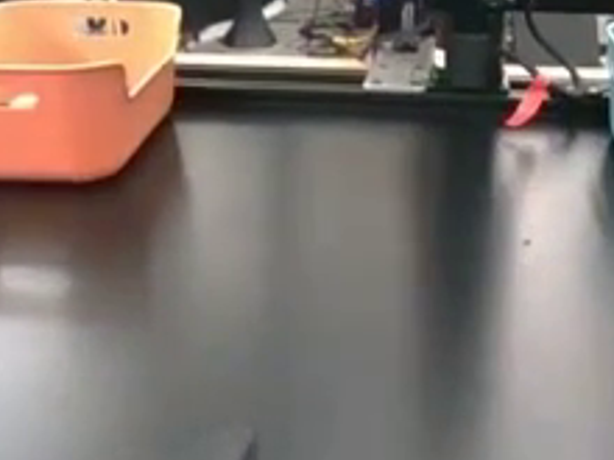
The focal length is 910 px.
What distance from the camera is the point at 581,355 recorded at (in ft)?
1.304

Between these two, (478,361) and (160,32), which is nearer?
(478,361)

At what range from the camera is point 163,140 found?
68.0cm

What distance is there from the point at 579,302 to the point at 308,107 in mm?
356

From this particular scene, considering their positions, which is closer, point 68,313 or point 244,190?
point 68,313

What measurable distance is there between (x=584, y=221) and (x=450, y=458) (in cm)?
24.5

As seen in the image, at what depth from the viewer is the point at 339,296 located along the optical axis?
455mm

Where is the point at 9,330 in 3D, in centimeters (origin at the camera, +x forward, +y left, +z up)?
(43.8, 13.9, -4.8)

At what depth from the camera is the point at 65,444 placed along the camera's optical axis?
14.00 inches

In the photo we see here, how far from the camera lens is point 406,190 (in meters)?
0.580

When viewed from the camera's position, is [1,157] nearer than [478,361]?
No

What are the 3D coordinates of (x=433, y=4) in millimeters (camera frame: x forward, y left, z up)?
(703, -99, 172)

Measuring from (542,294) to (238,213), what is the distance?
195mm

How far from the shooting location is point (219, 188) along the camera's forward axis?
593 mm

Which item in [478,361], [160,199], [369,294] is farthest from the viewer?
[160,199]

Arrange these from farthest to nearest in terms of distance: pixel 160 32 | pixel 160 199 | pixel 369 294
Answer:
1. pixel 160 32
2. pixel 160 199
3. pixel 369 294

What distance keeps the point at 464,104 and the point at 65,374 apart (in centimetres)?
42.7

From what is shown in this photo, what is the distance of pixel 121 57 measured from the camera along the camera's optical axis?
0.744 m

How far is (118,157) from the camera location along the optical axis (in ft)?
1.999

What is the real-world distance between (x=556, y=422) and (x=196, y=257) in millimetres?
225

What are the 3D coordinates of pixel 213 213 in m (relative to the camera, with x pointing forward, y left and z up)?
(0.555, 0.055, 0.009)

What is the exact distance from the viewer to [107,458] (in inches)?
13.60

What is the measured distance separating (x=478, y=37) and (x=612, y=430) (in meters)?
0.429
